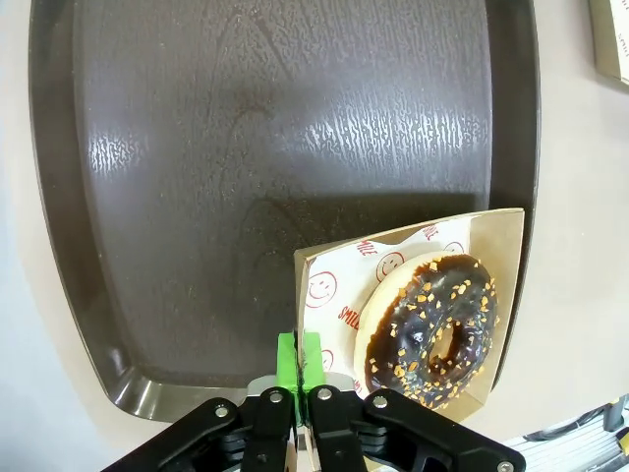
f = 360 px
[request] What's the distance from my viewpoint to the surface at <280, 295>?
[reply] 21.9cm
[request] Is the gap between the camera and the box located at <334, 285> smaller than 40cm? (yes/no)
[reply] Yes
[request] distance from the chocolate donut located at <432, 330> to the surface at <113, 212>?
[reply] 19.6cm
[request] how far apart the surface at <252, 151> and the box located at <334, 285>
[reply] 8.7cm
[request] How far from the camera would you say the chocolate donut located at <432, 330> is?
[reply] 16.6cm
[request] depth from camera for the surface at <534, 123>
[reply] 16.2cm
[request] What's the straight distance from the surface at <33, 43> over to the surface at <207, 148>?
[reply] 13.4cm
